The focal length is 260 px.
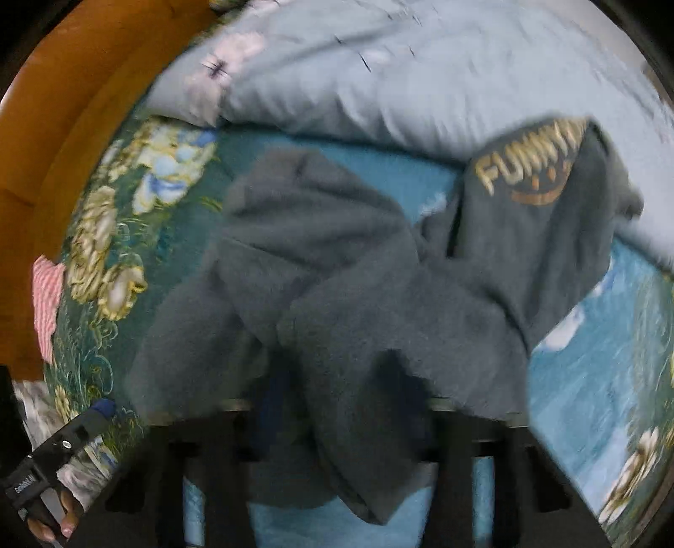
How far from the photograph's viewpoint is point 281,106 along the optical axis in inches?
7.97

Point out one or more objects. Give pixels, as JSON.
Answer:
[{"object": "light blue daisy-print duvet", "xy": [421, 72]}, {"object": "orange wooden headboard", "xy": [55, 148]}, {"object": "red striped cloth", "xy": [46, 304]}]

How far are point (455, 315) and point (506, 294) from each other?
43 mm

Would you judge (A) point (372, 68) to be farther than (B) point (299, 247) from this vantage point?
Yes

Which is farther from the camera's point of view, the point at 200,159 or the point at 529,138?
the point at 200,159

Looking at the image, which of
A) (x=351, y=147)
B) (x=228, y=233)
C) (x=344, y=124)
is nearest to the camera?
(x=228, y=233)

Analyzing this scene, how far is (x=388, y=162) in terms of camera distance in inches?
8.79

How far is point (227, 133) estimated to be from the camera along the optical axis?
27.6cm

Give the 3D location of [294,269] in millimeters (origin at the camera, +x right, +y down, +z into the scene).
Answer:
(-24, -12, 154)

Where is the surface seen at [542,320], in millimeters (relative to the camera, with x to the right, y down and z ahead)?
(151, 23, 143)

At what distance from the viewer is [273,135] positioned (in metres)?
0.258

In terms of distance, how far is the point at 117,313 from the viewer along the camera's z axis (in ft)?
0.865

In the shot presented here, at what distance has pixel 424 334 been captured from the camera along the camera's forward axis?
0.142 meters

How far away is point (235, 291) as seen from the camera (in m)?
0.154

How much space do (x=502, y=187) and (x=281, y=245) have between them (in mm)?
175

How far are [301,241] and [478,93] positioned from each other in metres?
0.234

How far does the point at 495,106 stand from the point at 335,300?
242 mm

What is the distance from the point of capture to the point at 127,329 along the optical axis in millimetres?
254
